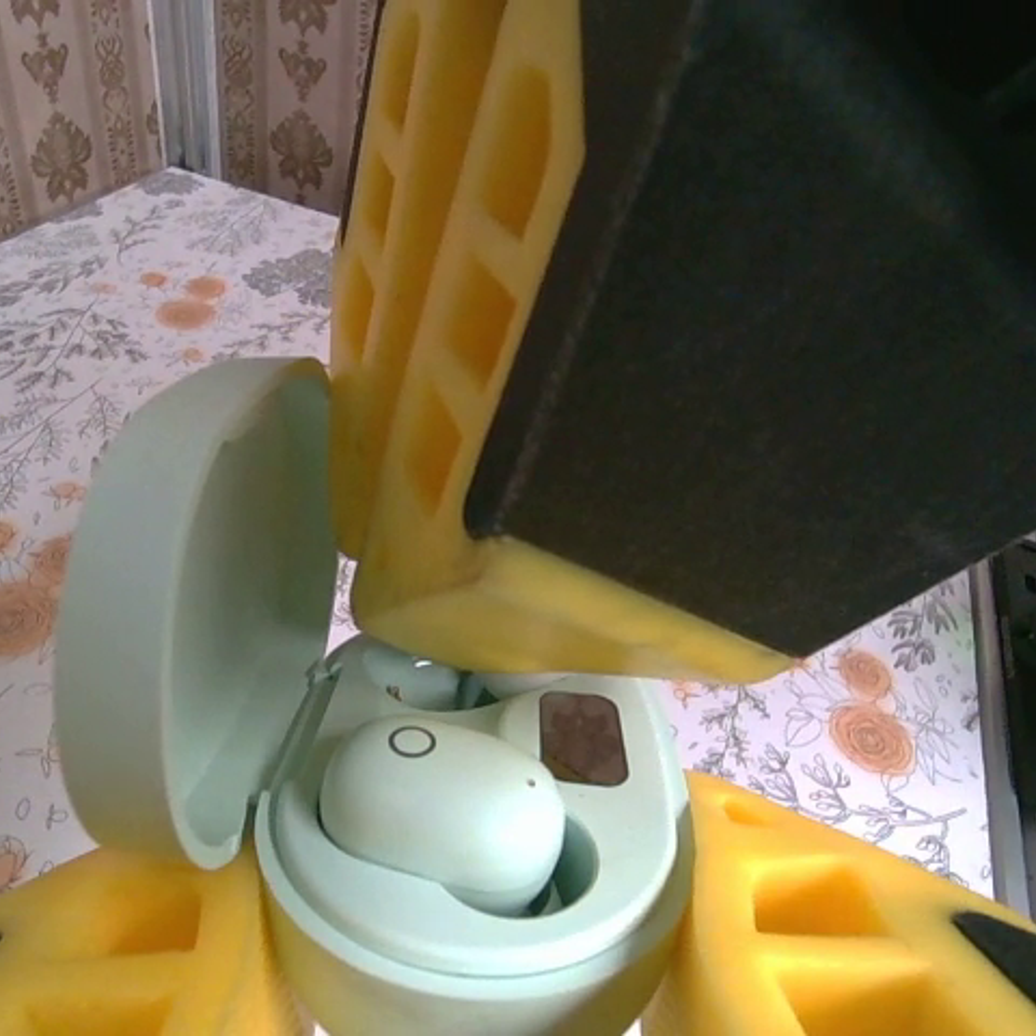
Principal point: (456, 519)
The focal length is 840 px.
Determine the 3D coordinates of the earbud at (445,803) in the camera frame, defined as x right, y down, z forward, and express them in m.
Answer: (-0.001, 0.023, 0.067)
